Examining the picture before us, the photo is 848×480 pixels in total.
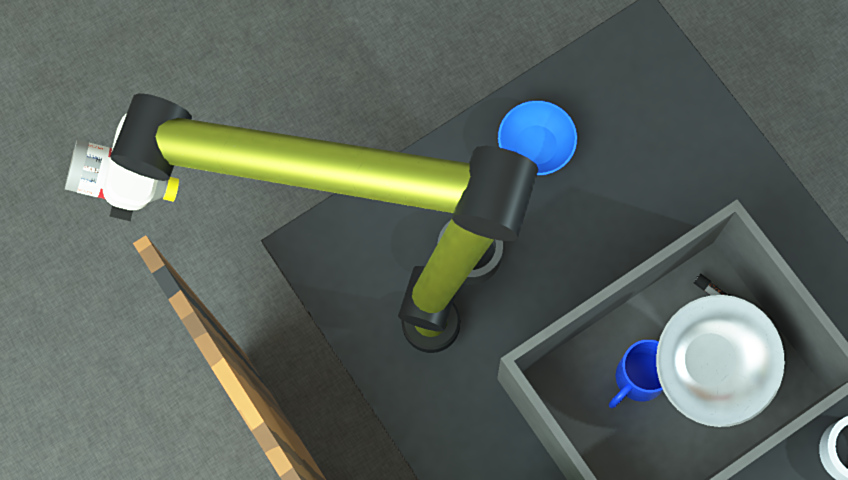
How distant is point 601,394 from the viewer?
1981 mm

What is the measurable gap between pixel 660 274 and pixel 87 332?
4.015 feet

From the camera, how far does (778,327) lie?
1.999 m

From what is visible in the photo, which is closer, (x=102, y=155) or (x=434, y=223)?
(x=102, y=155)

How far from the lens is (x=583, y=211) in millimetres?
2058

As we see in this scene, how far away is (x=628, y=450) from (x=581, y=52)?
625 mm

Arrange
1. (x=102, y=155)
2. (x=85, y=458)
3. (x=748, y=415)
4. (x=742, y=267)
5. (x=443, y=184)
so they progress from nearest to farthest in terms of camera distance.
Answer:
1. (x=443, y=184)
2. (x=102, y=155)
3. (x=748, y=415)
4. (x=742, y=267)
5. (x=85, y=458)

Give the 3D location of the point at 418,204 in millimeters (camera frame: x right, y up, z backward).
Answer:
(-5, 35, -1314)

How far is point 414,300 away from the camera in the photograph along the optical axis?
1809 millimetres

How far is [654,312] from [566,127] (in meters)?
0.313

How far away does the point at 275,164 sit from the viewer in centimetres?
135.4

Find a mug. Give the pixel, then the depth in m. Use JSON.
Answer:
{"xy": [638, 373], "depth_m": 1.984}

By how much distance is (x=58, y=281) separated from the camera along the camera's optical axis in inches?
105.87

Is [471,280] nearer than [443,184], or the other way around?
[443,184]

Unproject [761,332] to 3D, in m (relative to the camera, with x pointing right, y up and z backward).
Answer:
(0.473, -0.130, -1.892)

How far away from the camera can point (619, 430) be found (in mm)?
1967

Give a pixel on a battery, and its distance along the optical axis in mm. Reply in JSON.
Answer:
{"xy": [709, 286], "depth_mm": 2001}

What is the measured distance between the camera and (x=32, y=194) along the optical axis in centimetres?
273.8

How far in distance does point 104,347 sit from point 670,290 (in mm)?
1187
